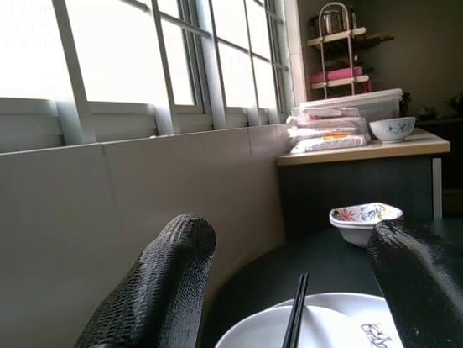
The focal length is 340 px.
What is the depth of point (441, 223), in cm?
75.4
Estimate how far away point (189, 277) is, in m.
0.077
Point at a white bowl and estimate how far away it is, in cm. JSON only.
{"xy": [392, 131], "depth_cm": 85.4}
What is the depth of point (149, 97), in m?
0.550
